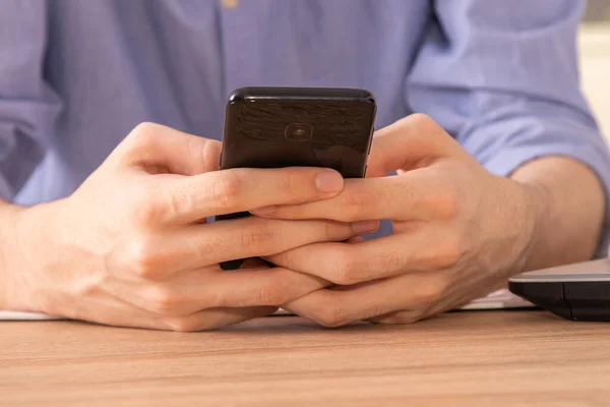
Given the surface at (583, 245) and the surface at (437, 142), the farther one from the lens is the surface at (583, 245).
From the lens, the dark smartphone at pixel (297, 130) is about fifty-two centimetres away.
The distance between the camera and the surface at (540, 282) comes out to fifty-seven centimetres.
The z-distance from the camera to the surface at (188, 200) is fifty-four centimetres.
